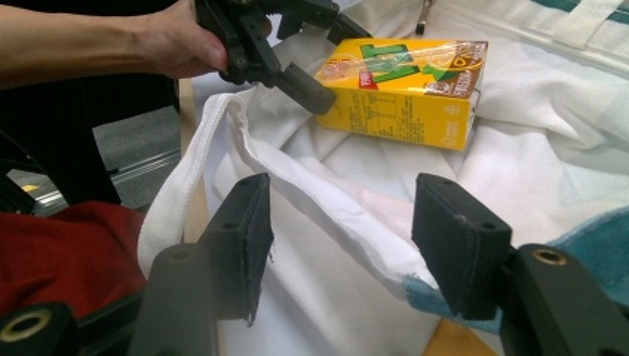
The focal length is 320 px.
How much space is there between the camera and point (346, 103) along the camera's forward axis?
220 mm

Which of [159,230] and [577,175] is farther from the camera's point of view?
[577,175]

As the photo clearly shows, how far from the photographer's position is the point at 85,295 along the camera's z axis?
241 mm

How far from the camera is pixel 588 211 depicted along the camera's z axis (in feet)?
0.493

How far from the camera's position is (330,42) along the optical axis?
26.8 cm

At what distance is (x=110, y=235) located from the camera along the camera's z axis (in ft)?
1.037

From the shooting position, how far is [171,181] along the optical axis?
0.142m

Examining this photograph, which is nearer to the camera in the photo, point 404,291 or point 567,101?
point 404,291

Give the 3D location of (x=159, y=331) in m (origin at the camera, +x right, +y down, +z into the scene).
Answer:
(-0.024, 0.024, 0.049)

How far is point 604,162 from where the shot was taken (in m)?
0.180

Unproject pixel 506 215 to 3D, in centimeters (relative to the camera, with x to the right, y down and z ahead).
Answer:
(10.2, 2.0, 17.0)

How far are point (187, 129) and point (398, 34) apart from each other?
0.218m

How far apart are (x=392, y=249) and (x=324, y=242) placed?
34mm

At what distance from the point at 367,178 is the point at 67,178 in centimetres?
44.6

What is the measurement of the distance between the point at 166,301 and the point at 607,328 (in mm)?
70

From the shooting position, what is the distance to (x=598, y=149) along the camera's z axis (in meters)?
0.183

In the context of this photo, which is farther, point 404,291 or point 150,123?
point 150,123

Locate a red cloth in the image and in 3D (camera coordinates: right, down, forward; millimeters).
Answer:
(67, 251), at (-215, 64, 279)
